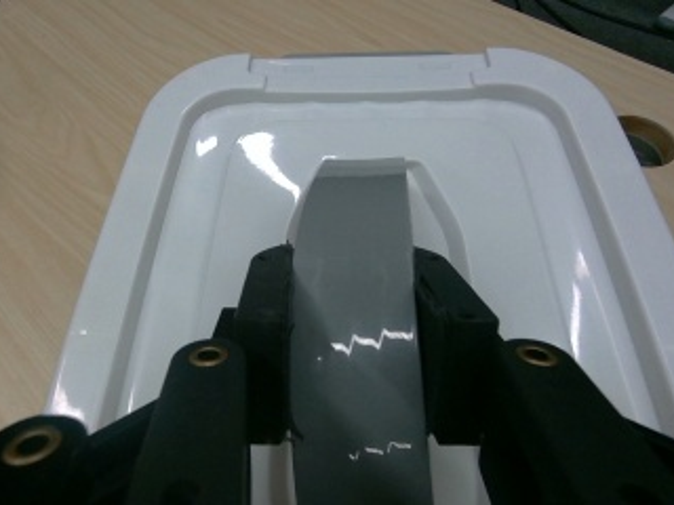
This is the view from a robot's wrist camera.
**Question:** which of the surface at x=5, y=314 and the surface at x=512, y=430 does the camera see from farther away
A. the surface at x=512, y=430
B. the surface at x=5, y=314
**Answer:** B. the surface at x=5, y=314

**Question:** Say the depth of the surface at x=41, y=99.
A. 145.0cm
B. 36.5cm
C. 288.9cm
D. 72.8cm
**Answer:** B. 36.5cm

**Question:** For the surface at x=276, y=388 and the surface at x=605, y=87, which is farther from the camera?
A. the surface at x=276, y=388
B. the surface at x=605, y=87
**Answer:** B. the surface at x=605, y=87

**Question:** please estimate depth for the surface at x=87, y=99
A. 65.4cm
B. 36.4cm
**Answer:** B. 36.4cm

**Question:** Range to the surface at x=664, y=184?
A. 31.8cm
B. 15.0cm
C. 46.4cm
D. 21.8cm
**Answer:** A. 31.8cm

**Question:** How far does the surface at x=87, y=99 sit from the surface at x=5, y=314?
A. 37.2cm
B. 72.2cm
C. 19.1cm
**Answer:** C. 19.1cm

